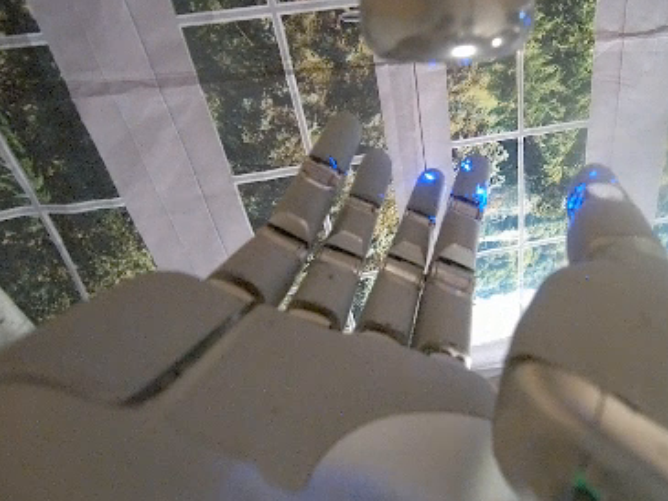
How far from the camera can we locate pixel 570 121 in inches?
22.83

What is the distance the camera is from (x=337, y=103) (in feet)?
1.949

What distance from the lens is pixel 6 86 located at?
0.617 meters

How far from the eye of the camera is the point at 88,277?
0.746 metres

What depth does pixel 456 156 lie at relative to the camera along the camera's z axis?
61.9cm

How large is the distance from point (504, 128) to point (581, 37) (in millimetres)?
163

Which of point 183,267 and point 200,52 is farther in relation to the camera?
point 183,267

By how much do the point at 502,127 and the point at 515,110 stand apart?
3.0 centimetres

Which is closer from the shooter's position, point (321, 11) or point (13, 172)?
point (321, 11)

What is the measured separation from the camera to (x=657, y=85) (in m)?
0.542

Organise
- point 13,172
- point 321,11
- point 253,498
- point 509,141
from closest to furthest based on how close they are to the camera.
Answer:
1. point 253,498
2. point 321,11
3. point 509,141
4. point 13,172

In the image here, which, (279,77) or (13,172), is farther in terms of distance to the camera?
(13,172)

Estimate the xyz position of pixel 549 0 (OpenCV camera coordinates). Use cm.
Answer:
(29.9, -32.5, 50.9)

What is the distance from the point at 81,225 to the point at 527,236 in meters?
0.695

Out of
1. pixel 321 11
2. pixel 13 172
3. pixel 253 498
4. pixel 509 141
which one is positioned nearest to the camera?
pixel 253 498

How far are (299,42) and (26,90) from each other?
335 mm

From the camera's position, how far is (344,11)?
53.9 centimetres

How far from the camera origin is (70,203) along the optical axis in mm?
688

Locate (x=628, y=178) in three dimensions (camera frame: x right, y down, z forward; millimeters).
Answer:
(512, -117, 613)

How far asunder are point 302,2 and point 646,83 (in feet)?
1.730

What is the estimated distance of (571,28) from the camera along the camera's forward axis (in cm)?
52.1

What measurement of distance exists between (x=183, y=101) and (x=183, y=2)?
0.364 feet

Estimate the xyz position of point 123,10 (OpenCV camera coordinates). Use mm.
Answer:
(-239, -267, 562)
